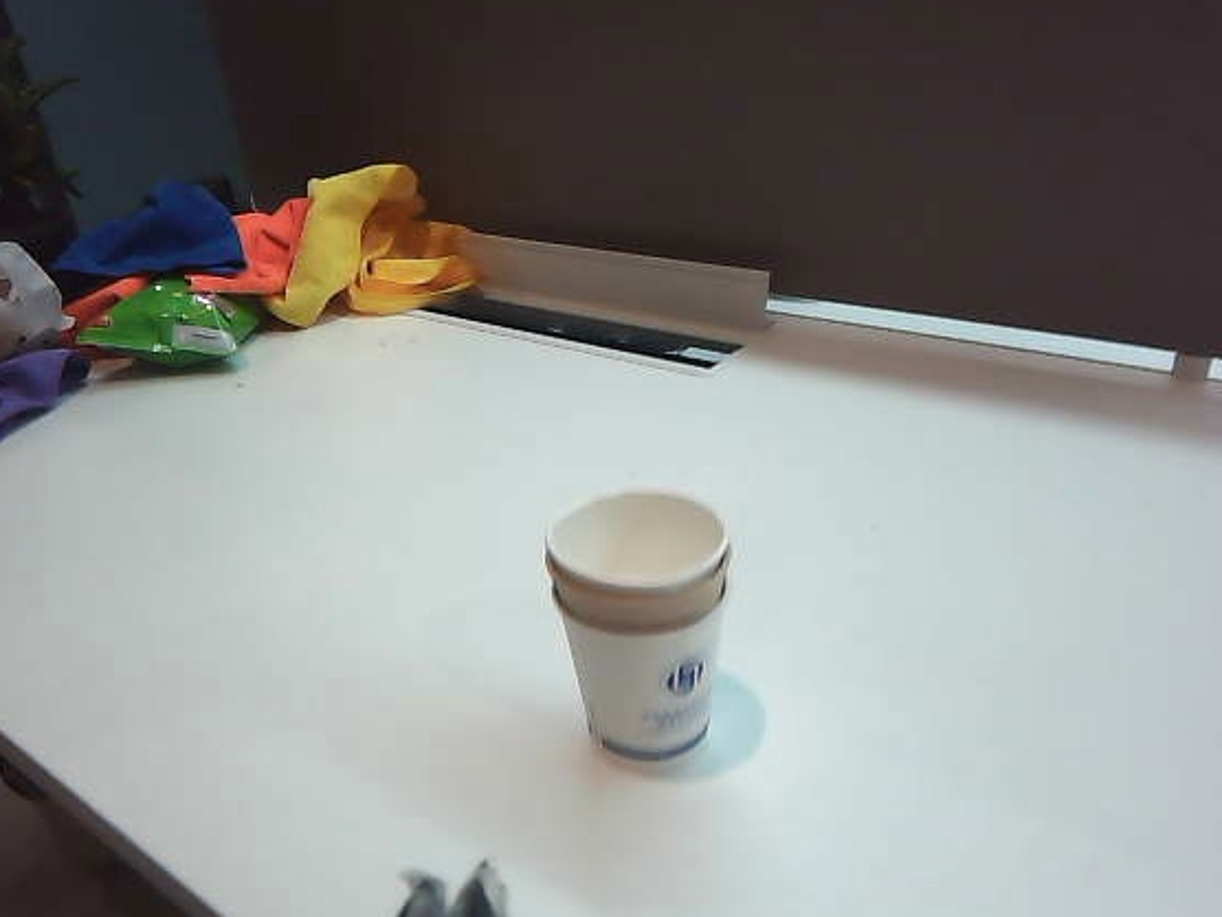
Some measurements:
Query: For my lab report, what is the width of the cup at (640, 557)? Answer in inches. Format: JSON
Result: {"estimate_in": 2.5}
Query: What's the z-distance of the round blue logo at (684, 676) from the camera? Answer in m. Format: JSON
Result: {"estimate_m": 0.413}
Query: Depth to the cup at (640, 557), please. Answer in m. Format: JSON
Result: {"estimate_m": 0.453}
